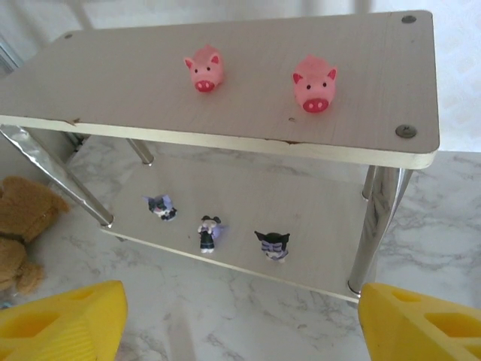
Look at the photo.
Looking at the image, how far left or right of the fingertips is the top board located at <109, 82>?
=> left by 149 mm
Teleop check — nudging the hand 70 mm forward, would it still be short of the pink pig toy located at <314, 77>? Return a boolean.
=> true
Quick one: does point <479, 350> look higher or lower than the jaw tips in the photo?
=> lower
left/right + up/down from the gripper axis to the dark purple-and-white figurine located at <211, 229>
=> left by 50 mm, down by 193 mm
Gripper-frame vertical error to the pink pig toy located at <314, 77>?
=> up by 53 mm
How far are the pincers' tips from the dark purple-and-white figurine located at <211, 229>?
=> 386 mm
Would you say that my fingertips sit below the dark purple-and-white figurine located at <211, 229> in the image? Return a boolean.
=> true
